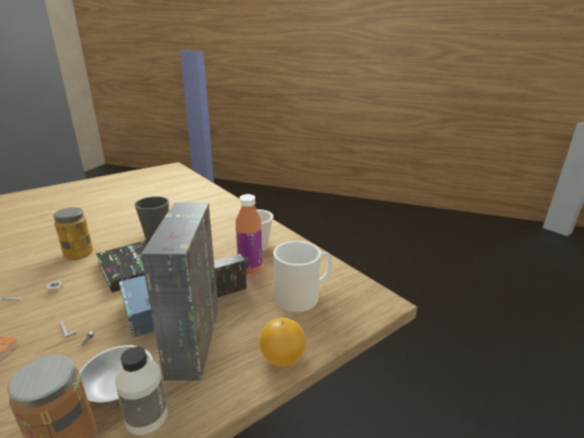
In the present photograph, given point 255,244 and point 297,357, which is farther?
point 255,244

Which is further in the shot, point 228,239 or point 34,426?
point 228,239

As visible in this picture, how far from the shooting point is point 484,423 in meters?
1.279

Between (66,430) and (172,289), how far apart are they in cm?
19.4

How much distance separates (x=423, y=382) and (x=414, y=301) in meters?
0.494

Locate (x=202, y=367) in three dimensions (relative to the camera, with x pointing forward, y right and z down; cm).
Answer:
(59.2, -13.8, 22.8)

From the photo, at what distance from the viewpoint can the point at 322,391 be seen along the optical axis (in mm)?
1388

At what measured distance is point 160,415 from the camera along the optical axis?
20.21 inches

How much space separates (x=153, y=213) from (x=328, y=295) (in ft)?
1.528

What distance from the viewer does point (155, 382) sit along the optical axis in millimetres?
491

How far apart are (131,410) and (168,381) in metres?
0.100

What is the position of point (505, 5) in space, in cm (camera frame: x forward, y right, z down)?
(227.0, 126.1, -125.6)

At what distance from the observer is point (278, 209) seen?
2.819m

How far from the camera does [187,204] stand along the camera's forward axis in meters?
0.630

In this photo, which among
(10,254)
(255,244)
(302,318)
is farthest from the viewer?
(10,254)

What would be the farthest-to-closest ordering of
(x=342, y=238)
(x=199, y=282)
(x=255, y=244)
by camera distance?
1. (x=342, y=238)
2. (x=255, y=244)
3. (x=199, y=282)

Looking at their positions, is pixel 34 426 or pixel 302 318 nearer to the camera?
pixel 34 426

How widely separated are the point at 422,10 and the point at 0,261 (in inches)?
100.41

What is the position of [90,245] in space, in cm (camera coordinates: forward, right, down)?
(90.6, -47.4, 6.1)

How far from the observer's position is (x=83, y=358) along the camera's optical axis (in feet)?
2.051

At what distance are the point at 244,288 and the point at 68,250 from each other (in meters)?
0.421

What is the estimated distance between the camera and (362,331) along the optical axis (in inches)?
27.16

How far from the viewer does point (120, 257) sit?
33.71 inches
